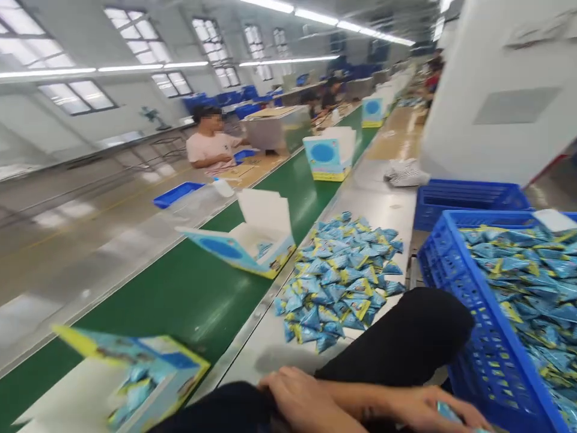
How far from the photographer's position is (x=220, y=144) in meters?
1.84

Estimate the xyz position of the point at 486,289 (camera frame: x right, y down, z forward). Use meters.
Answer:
(0.489, 0.243, 0.412)

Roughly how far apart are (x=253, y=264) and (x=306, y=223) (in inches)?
37.09

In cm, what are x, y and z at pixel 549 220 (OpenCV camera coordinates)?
(82.6, 1.8, 50.8)

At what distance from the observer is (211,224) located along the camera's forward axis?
1177 millimetres

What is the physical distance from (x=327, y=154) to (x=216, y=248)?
34.77 inches

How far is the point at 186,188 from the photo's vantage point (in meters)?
1.74

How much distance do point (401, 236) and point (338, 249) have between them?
0.33 m

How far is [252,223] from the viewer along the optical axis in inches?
31.38

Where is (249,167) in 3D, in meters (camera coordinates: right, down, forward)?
(-0.350, -0.596, 1.795)

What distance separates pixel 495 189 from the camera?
1317 millimetres

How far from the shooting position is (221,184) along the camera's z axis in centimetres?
123.8

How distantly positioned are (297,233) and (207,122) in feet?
4.63

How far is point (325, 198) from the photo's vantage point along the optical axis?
1397 mm

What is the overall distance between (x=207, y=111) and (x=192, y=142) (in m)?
0.34

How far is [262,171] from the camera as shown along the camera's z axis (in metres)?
1.65

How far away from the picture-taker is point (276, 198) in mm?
628

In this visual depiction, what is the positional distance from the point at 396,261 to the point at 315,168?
864 millimetres
